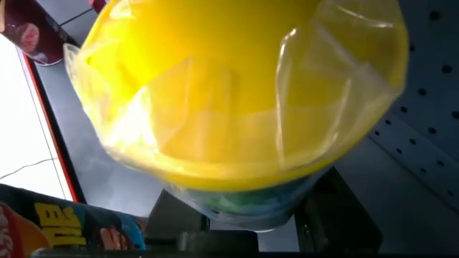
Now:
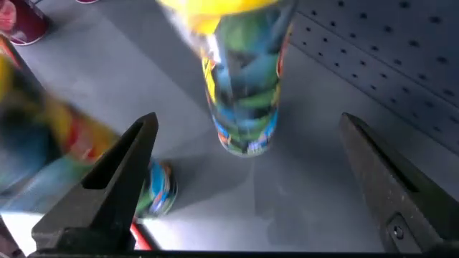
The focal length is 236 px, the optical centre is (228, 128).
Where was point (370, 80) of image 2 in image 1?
[422, 167]
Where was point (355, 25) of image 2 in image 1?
[411, 102]
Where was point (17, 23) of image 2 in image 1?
[39, 45]
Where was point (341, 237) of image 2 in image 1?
out of view
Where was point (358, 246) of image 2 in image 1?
out of view
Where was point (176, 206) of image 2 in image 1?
out of view
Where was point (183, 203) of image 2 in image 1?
out of view
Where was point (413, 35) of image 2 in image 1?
out of view
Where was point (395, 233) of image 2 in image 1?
on the gripper
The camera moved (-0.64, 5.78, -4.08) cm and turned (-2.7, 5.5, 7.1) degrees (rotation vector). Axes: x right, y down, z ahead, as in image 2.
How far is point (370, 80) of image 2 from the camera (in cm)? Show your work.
Match in image 1: (422, 167)
Lens distortion: small
With the camera's turn undone = (422, 167) rotated by (2.7, -5.5, -7.1) degrees = (388, 132)
Shift in y = 132 − 80 = 52 px
Pixels from centre = 132 − 128 = 4 px
Depth = (focal length × move down − pixels from centre × move ahead) ÷ shift = (236 × 5.78 − 4 × (-4.08)) ÷ 52 = (1364.08 − (-16.32)) ÷ 52 = 1380.4 ÷ 52 = 26.5 cm
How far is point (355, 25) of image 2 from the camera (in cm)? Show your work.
Match in image 1: (411, 102)
Lens distortion: small
With the camera's turn undone = (411, 102) rotated by (2.7, -5.5, -7.1) degrees = (374, 73)
Shift in y = 73 − 25 = 48 px
Pixels from centre = 73 − 128 = -55 px
Depth = (focal length × move down − pixels from centre × move ahead) ÷ shift = (236 × 5.78 − (-55) × (-4.08)) ÷ 48 = (1364.08 − 224.4) ÷ 48 = 1139.68 ÷ 48 = 23.7 cm
